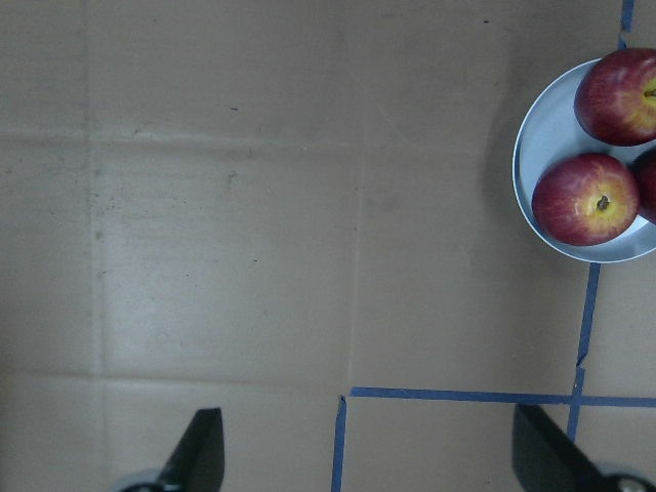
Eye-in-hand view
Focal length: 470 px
which direction should the robot hand go, and how much, to face the streaky apple @ (584, 202) straight on
Options: 19.3 centimetres left / 7.3 centimetres up | 19.3 centimetres right / 7.3 centimetres up | 19.3 centimetres right / 7.3 centimetres down | 19.3 centimetres left / 7.3 centimetres down
Answer: 19.3 centimetres right / 7.3 centimetres up
What is the remaining forward travel for the fingers to reach the streaky apple @ (584, 202)?
Options: 23.0 centimetres | 15.2 centimetres
Answer: 23.0 centimetres
